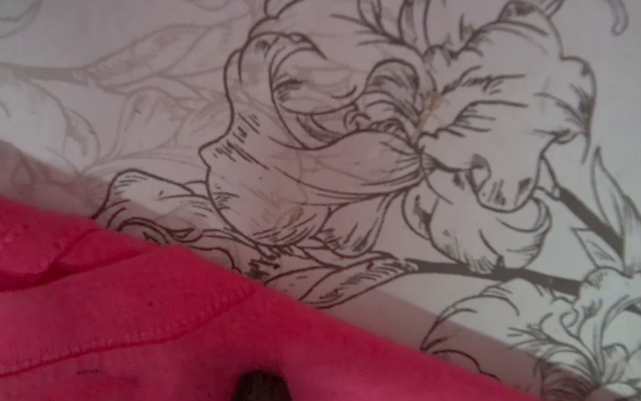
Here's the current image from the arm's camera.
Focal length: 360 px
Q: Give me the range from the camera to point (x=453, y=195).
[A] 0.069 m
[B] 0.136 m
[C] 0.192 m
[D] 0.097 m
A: D
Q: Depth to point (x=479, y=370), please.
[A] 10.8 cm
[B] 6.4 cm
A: A
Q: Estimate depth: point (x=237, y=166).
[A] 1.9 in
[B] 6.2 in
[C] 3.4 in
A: C
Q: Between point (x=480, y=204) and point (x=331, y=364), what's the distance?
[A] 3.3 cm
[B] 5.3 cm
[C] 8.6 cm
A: B
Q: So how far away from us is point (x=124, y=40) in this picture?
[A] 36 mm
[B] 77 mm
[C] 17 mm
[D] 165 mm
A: B
